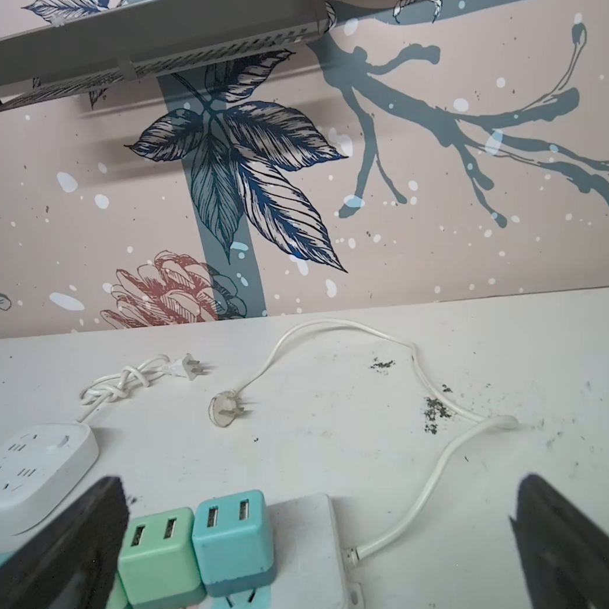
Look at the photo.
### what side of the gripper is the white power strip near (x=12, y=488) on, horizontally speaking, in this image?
left

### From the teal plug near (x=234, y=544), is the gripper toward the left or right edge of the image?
right

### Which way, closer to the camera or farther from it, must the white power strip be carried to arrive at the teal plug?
closer

